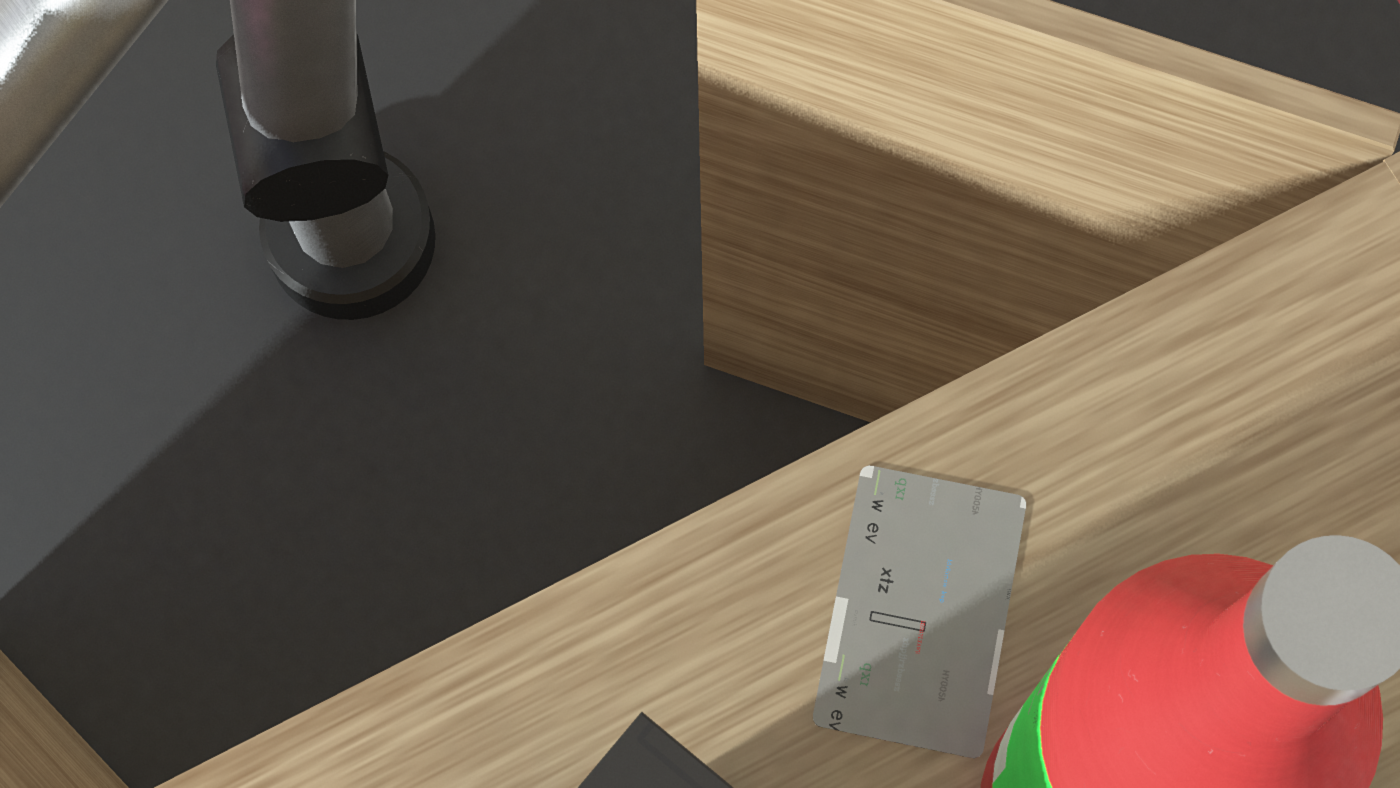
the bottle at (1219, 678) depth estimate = 0.5 metres
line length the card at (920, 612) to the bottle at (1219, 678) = 0.3 metres
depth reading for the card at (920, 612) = 0.8 metres
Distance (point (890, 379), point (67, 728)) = 0.5 metres
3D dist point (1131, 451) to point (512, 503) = 0.6 metres
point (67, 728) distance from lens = 1.2 metres
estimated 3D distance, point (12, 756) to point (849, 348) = 0.5 metres
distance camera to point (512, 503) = 1.3 metres
